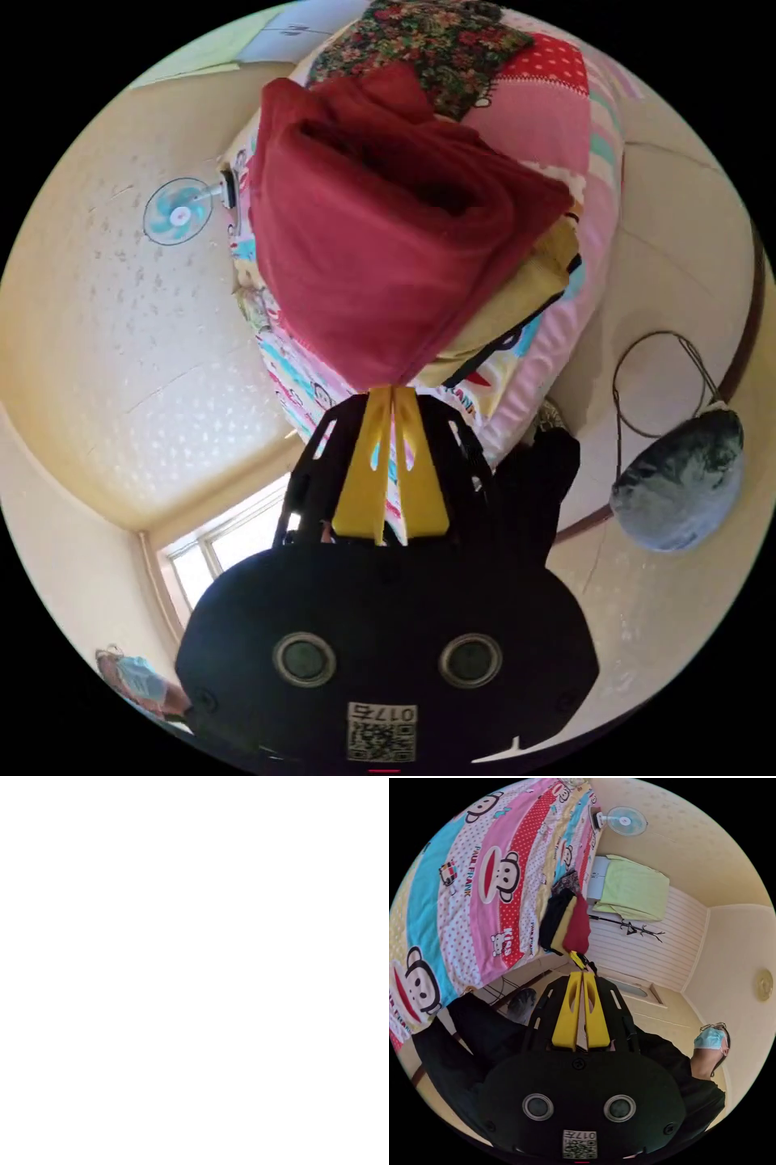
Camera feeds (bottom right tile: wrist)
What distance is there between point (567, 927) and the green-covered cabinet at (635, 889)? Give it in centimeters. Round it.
167 centimeters

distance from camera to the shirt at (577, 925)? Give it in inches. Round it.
23 inches

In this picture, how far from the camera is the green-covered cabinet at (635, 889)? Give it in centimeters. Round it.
139 centimeters

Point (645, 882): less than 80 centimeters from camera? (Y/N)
N

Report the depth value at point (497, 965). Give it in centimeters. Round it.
33 centimeters

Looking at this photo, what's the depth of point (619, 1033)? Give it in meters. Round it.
0.07 meters

